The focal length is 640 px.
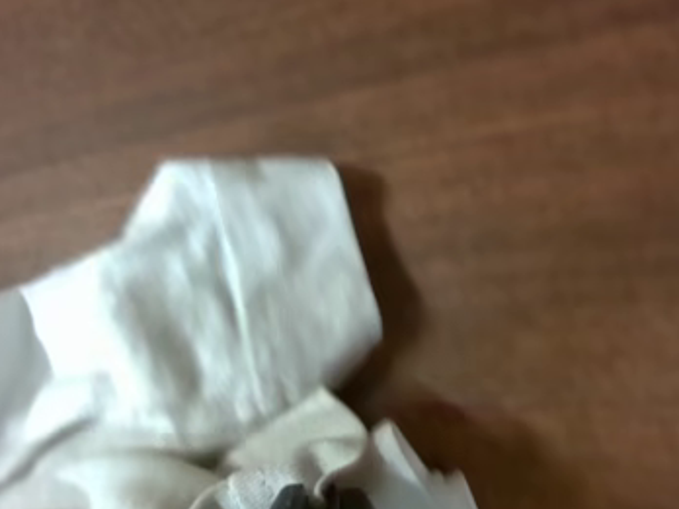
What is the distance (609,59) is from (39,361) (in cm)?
13.6

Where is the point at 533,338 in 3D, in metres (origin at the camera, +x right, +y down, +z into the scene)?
(0.035, 0.015, 0.113)

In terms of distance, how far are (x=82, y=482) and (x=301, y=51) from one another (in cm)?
10.4

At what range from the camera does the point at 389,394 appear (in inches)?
4.79

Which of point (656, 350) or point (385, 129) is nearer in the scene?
point (656, 350)

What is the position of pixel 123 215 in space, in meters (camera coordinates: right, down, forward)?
(-0.054, -0.010, 0.157)

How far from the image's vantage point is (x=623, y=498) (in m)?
0.102

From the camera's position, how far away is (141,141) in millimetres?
159

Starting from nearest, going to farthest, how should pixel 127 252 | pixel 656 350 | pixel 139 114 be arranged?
pixel 656 350
pixel 127 252
pixel 139 114

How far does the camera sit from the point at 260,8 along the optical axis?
0.151m

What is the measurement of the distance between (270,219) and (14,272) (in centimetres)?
8.9

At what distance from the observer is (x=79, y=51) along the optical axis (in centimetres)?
17.4

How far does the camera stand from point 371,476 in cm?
10.6

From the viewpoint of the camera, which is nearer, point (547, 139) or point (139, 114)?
point (547, 139)

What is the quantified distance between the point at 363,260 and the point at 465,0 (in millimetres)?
56

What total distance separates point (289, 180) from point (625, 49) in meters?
0.066

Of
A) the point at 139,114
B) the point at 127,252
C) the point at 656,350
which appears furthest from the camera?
the point at 139,114

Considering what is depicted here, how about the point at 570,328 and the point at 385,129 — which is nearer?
the point at 570,328

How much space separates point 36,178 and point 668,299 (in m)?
0.156

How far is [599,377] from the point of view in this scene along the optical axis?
10.7cm

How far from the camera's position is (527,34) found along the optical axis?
124mm

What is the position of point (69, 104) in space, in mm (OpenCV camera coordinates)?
(-73, -41, 172)

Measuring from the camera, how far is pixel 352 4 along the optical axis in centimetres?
14.1
